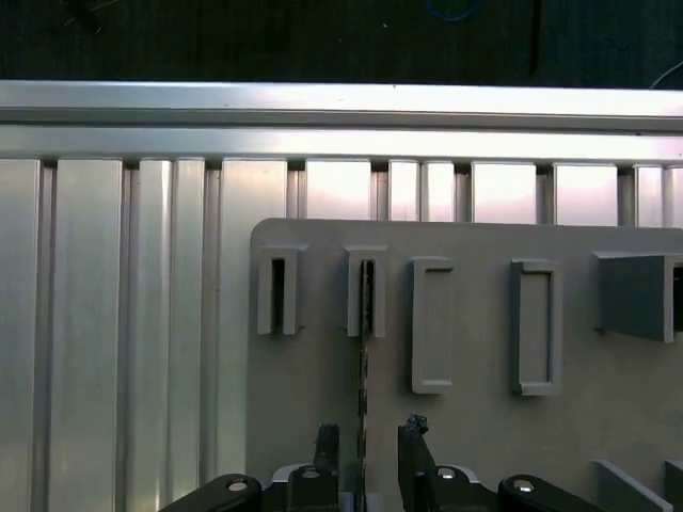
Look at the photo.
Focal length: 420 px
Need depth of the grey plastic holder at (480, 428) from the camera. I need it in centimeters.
Approximately 19.2 centimeters
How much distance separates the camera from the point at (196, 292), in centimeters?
Approximately 19.8 centimeters
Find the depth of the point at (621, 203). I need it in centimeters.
Approximately 20.5 centimeters
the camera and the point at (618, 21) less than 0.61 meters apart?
Nope
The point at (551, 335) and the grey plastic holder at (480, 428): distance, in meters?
Approximately 0.053 meters
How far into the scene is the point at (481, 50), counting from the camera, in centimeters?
Approximately 103.7 centimeters
